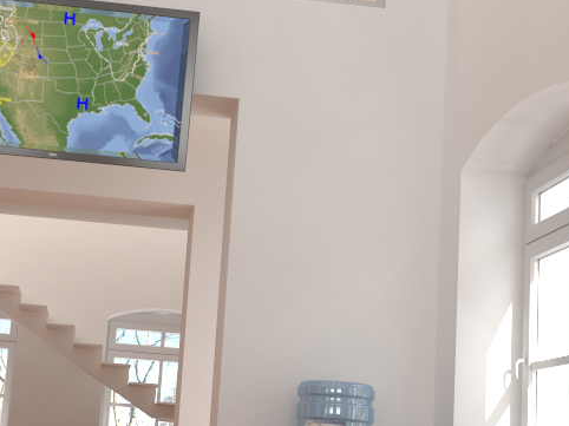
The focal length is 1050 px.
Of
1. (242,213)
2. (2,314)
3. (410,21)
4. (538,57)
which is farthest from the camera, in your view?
(2,314)

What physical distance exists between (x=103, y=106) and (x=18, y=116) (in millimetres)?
436

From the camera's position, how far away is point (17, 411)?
1117 centimetres

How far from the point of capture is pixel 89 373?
10.9 m

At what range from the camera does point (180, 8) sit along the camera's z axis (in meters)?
5.70

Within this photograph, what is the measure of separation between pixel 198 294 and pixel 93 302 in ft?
13.3

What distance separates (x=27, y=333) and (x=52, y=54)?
665 centimetres

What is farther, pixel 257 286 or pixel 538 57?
pixel 257 286

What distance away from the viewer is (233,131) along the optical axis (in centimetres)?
579

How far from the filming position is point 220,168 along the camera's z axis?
319 inches

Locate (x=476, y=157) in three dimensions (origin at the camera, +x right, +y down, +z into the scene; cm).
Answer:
(95, -27, 535)

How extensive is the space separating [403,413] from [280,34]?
6.98 ft

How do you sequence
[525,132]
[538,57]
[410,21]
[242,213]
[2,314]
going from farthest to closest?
[2,314] → [410,21] → [242,213] → [525,132] → [538,57]

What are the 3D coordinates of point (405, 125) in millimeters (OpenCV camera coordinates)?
(647, -467, 5777)

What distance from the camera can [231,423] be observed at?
525cm

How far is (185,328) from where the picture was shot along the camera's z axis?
25.5ft

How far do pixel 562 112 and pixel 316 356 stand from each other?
1.69 m

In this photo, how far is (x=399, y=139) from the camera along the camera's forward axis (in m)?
5.76

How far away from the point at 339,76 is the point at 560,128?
4.16ft

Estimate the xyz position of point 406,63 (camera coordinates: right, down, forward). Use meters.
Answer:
(0.66, -0.81, 5.86)

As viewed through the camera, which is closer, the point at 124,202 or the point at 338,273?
the point at 338,273

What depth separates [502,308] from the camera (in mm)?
5319

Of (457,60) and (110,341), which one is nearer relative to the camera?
(457,60)
